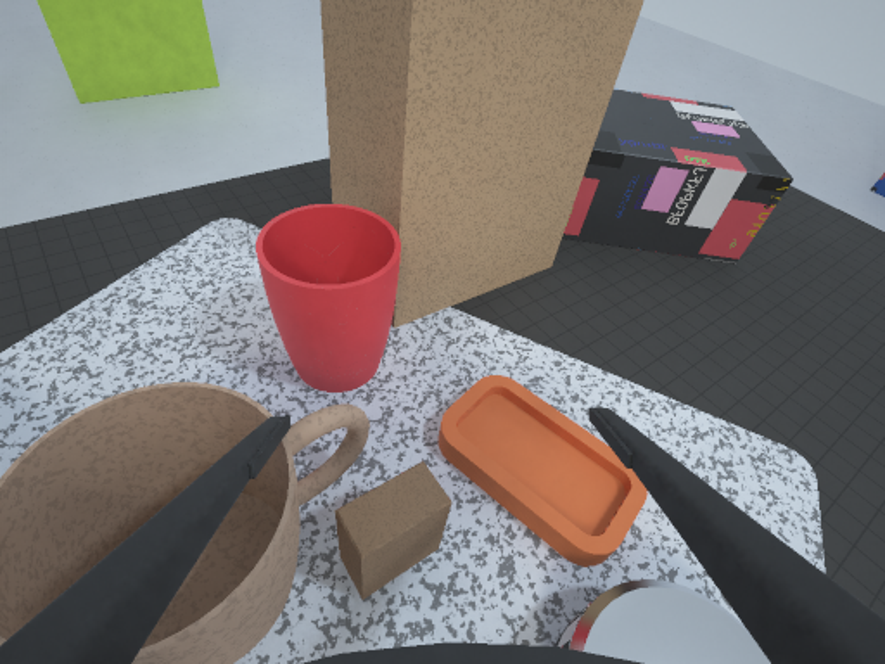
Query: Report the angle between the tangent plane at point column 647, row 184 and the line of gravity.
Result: 0°.
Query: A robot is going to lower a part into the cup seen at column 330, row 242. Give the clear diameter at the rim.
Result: 2.4 inches.
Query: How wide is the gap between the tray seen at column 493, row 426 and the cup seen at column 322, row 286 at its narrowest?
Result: 1.9 inches.
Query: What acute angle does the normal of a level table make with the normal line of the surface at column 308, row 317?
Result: 88°.
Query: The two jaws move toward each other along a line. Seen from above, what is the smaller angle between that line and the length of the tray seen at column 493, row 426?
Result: 42°.
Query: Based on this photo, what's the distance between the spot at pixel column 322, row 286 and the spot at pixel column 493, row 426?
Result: 4.7 inches.
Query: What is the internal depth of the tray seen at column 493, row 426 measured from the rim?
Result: 0.3 inches.
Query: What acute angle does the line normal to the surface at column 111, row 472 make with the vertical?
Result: 84°.
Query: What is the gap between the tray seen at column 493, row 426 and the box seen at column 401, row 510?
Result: 1.3 inches.
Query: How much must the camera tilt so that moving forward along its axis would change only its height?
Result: 44°.
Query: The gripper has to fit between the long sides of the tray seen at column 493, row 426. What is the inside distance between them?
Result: 1.7 inches.
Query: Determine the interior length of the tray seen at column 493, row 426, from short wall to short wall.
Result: 3.4 inches.
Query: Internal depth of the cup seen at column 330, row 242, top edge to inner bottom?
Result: 3.1 inches.
